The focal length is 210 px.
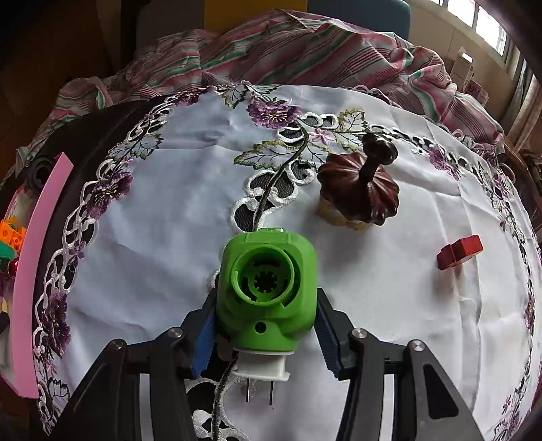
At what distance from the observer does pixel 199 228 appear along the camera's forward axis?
0.147 m

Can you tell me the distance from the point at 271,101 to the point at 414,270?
0.817 feet

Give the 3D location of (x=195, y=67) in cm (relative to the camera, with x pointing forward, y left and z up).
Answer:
(36.1, 17.2, 41.4)

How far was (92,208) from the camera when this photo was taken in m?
0.154

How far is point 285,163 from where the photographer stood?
178 millimetres

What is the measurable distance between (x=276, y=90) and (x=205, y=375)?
12.94 inches

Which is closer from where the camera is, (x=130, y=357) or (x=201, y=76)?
(x=130, y=357)

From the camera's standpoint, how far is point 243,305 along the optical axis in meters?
0.089

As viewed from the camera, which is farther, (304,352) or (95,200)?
(95,200)

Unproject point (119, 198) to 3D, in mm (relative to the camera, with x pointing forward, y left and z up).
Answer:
(158, 139, 36)

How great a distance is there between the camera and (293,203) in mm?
160

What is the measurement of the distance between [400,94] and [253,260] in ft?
1.287

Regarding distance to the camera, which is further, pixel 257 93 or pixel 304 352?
pixel 257 93

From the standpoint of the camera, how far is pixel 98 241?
138 millimetres

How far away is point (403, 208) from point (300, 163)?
105 millimetres

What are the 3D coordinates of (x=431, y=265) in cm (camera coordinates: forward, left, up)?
(13.5, -14.1, -2.5)

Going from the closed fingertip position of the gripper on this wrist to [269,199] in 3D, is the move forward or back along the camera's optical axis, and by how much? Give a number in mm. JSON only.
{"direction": "forward", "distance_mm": 31}

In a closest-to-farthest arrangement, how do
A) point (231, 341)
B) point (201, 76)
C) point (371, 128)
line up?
point (231, 341)
point (371, 128)
point (201, 76)

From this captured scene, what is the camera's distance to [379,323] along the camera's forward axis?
0.383 feet

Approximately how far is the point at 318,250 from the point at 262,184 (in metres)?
0.071

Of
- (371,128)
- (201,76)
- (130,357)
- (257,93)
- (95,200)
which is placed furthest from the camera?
(201,76)

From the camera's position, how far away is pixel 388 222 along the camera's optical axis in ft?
0.504

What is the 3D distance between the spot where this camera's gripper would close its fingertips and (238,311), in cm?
4.3

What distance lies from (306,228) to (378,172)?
0.233 ft

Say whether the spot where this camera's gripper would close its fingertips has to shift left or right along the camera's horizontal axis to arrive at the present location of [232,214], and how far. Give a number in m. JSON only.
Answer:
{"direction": "left", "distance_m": 0.027}

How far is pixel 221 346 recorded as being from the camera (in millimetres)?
110

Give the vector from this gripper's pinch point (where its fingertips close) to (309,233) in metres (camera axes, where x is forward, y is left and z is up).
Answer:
(0.019, -0.030, 0.039)
